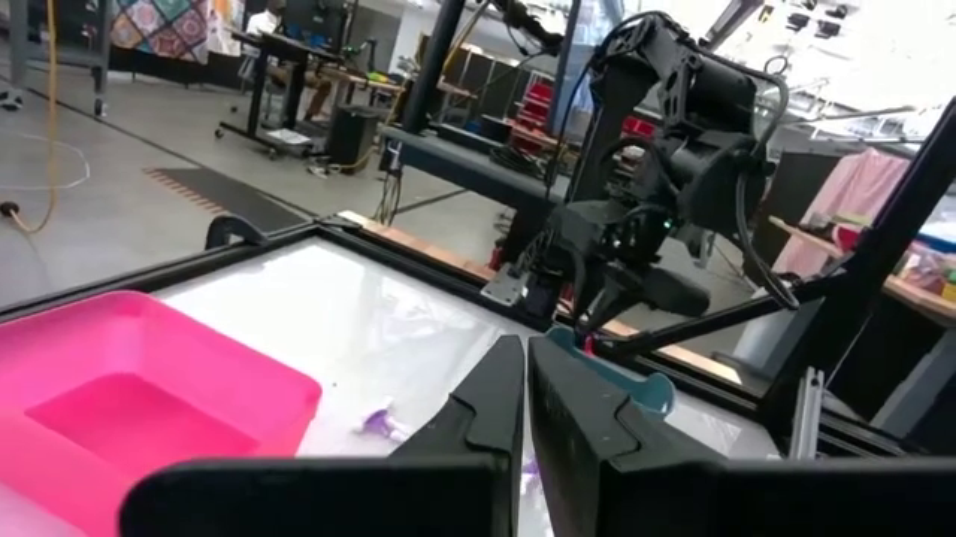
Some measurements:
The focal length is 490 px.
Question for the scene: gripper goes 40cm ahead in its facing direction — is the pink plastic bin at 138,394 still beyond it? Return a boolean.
false
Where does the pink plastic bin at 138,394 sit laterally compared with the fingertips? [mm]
left 272mm
